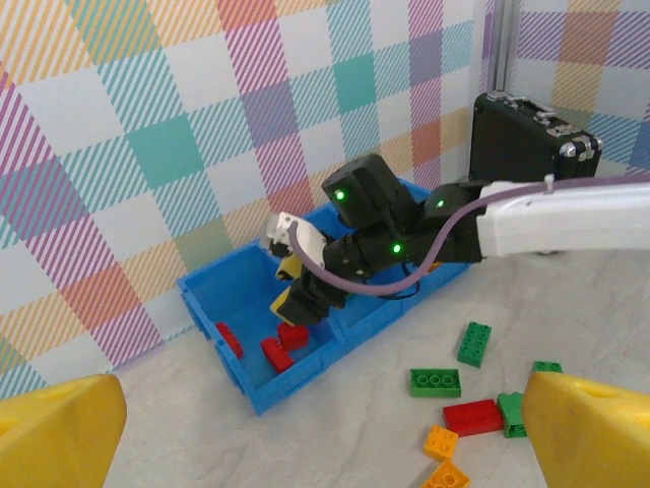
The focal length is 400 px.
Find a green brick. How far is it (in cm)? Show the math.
Location: (434, 383)
Edges: (410, 383), (460, 383)
Apparent size = 460 - 410 = 50 px
True size ≈ 6.5 cm
Distance from the camera = focal length · true size / apparent size = 400 · 6.5 / 50 = 52.0 cm
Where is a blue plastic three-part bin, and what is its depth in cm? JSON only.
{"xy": [234, 290], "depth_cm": 68.5}
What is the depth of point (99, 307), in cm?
61.8
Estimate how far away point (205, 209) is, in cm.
65.1
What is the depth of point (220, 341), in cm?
51.8
